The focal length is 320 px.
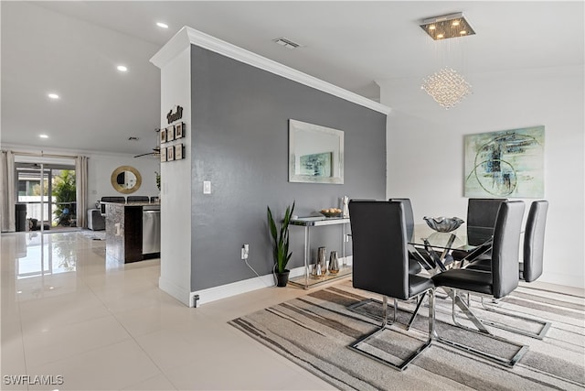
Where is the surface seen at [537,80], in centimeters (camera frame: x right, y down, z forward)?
(310, -146, 405)

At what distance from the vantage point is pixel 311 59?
4.15 meters

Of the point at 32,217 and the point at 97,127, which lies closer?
the point at 97,127

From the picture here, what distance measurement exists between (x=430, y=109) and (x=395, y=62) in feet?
3.70

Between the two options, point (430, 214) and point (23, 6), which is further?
point (430, 214)

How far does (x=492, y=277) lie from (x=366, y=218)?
0.89 m

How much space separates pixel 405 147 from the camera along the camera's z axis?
17.4ft

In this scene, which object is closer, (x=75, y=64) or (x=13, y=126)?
(x=75, y=64)

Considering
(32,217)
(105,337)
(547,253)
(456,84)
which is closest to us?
(105,337)

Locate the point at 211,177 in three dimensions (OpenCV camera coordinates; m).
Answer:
(-0.80, -0.18, 3.19)

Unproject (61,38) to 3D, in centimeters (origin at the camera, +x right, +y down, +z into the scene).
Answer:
(-294, -199, 408)

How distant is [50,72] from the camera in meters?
5.00

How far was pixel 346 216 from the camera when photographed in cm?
440

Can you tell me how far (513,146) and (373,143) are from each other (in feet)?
6.30

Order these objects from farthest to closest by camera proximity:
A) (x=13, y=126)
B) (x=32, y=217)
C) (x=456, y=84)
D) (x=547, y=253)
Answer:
1. (x=32, y=217)
2. (x=13, y=126)
3. (x=547, y=253)
4. (x=456, y=84)

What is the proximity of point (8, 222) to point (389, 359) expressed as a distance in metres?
10.6

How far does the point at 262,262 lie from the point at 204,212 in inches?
37.1

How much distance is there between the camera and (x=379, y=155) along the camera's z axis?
17.9 ft

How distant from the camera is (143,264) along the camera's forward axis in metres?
4.79

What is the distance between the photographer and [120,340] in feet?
7.55

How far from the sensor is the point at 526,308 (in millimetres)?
3027

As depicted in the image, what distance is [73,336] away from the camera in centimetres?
235

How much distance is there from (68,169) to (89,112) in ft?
14.2
